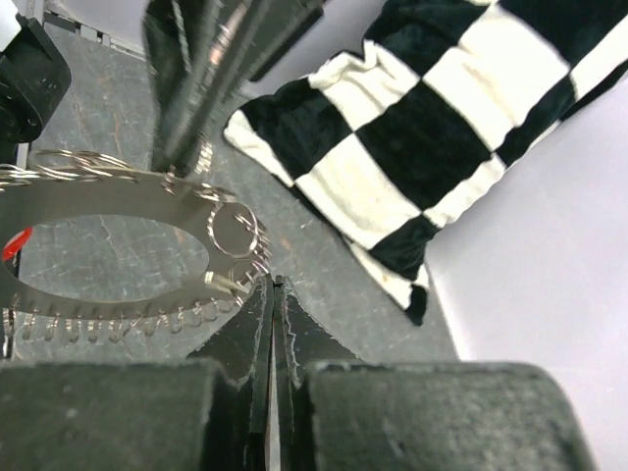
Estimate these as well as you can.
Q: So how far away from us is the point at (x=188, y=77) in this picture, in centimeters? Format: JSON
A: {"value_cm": 14.1}
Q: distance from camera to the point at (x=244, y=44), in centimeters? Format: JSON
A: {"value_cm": 14.2}
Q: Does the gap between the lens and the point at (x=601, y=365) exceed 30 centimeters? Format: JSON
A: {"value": true}
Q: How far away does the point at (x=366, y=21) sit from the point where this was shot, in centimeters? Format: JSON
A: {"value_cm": 71.5}
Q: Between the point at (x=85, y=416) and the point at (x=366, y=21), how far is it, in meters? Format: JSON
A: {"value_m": 0.787}
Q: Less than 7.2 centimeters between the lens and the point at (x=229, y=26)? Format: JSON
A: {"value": false}
